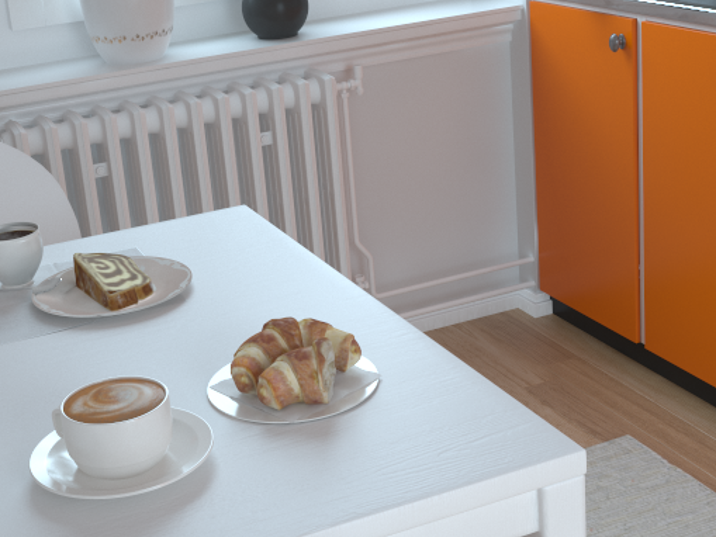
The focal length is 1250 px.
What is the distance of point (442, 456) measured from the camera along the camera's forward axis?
107cm

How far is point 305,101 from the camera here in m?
2.77

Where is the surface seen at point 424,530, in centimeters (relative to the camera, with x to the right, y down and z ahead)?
(5, 21, 103)

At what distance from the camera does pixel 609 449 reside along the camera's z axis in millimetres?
2596

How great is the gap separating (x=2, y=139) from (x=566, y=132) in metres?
1.30

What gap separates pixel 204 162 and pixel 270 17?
0.37m

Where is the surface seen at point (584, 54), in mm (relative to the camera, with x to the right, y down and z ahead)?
(510, -485, 2826)

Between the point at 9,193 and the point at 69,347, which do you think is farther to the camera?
the point at 9,193

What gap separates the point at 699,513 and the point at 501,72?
4.06 ft

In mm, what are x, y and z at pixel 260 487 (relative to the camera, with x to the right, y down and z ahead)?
(-81, 180, 1041)

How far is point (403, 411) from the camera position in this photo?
1.15 metres

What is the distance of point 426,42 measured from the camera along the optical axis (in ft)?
9.80

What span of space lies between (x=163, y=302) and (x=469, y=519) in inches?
21.0

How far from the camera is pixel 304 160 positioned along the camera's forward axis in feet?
9.25

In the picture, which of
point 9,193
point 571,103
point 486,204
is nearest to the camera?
point 9,193

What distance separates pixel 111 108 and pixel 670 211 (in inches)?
48.2

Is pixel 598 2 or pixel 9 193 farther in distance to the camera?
pixel 598 2

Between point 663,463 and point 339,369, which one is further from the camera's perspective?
point 663,463

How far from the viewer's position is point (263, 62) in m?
2.78

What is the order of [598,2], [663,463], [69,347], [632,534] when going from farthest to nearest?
[598,2] > [663,463] > [632,534] > [69,347]

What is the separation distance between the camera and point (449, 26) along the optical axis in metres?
2.95

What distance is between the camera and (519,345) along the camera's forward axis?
10.2ft

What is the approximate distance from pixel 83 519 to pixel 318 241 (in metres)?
1.90
